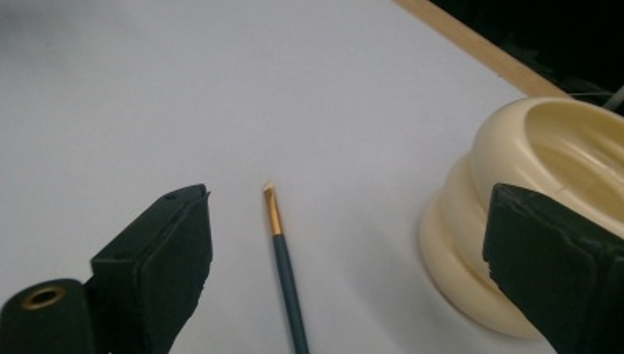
**Measured from the camera, is point (272, 43) farther than the paintbrush at (287, 274)? (yes/no)**
yes

**please estimate depth for point (241, 346)**
174 mm

**how far away is point (17, 84) from the camera in this shot**
257 mm

**Depth estimate for point (74, 161), please.**
225 mm

**What's farther from the viewpoint: point (560, 269) or point (456, 246)?**
point (456, 246)

**Does the gap between the lens and point (595, 226) exceed 100 mm? (yes/no)**
no

**The paintbrush at (287, 274) is how far from point (74, 161)?**
153 mm

**What distance separates point (272, 43) from point (456, 246)?**
258 mm

